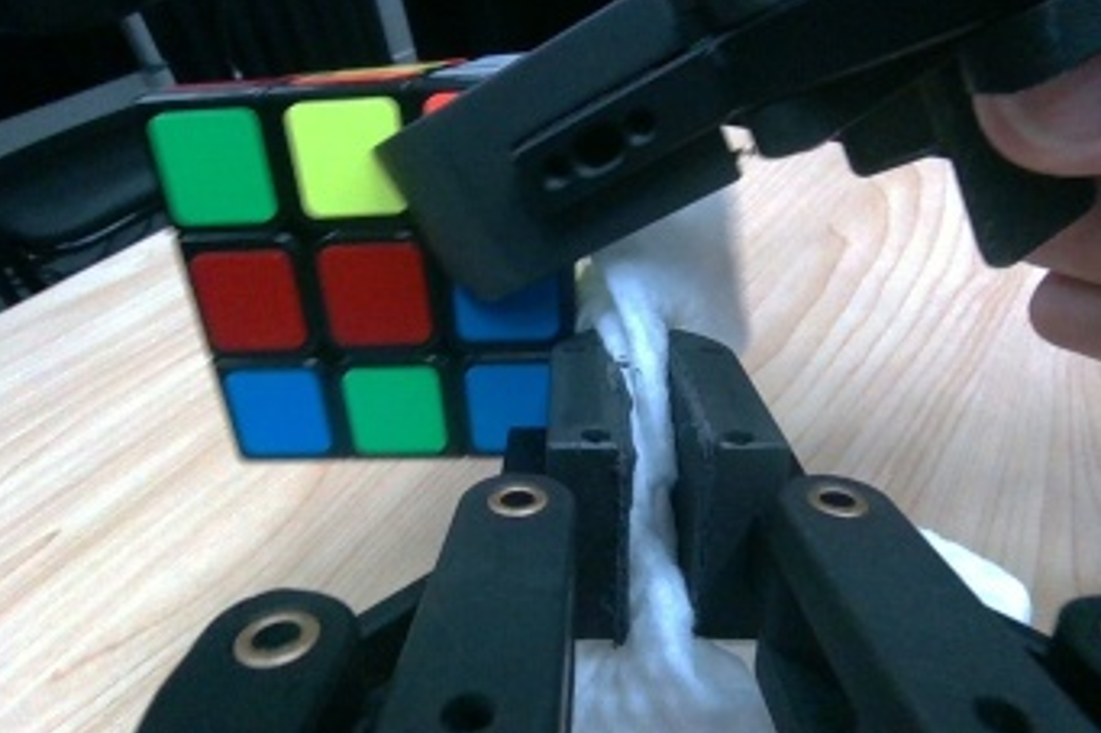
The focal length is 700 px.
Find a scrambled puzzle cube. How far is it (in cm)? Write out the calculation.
Pixel: (372, 366)
Edge pixels: (346, 71), (385, 457)
Apparent size = √((385 − 346)² + (457 − 71)²) = 388 px
Physical size ≈ 4.6 cm
Distance from the camera = focal length × physical size / apparent size = 700 × 4.6 / 388 = 8.3 cm
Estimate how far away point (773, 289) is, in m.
0.294
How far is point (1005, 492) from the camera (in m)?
0.204
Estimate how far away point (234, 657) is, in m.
0.066
